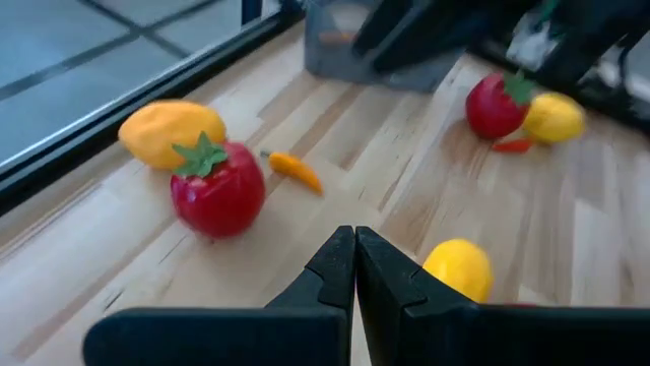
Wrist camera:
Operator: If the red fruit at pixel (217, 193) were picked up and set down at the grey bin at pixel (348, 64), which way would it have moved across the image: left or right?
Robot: right
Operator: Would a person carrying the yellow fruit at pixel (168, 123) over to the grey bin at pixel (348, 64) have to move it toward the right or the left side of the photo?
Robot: right
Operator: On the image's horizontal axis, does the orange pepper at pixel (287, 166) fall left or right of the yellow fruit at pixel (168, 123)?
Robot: right
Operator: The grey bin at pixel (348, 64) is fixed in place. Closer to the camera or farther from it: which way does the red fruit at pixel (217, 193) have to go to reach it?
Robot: farther
